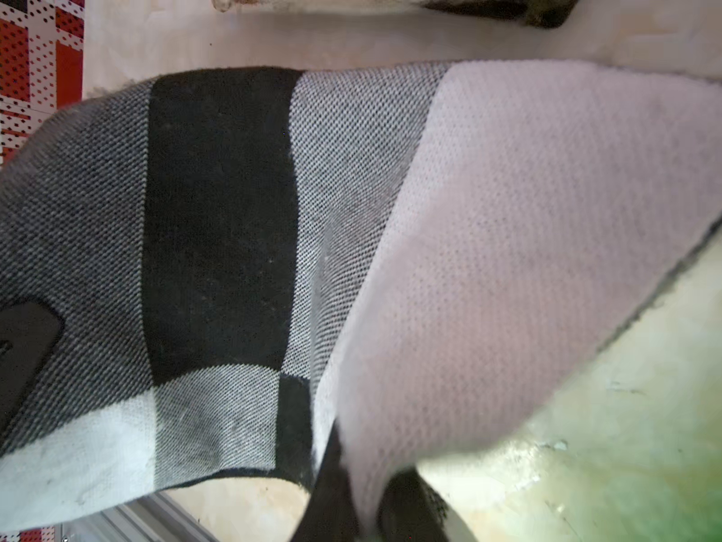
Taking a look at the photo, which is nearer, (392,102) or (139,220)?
(392,102)

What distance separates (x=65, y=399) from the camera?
0.428 feet

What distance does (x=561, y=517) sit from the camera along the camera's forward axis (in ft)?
0.56

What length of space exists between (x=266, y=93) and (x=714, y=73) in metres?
0.19

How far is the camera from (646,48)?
0.14m

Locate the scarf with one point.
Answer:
[514,235]

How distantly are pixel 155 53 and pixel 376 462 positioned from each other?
354 mm

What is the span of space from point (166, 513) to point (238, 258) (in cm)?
35.6

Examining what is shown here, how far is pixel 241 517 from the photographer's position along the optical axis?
0.928 ft

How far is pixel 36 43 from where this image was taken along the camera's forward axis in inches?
13.04

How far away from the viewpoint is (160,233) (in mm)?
143

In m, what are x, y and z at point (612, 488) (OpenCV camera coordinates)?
(0.132, 0.107, 0.161)

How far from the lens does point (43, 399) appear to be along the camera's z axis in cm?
12.6

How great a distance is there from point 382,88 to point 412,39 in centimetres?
9.1

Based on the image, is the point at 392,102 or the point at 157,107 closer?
the point at 392,102

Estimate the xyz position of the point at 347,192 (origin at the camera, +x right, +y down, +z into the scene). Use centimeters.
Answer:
(-0.5, -2.9, 11.9)

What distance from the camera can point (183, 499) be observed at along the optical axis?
31.9 centimetres

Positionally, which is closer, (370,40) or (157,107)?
(157,107)
